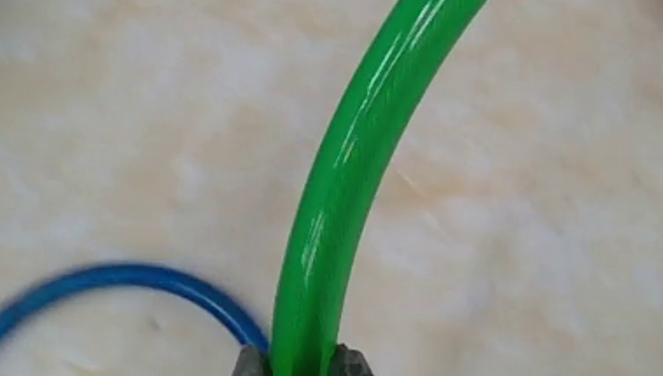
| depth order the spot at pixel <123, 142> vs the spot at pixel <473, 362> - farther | the spot at pixel <123, 142> |
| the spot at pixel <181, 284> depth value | 35.8 cm |
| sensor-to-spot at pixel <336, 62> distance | 40.9 cm |
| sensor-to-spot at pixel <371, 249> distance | 36.3 cm |
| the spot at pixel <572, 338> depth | 33.7 cm |
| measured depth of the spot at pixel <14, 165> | 39.9 cm |
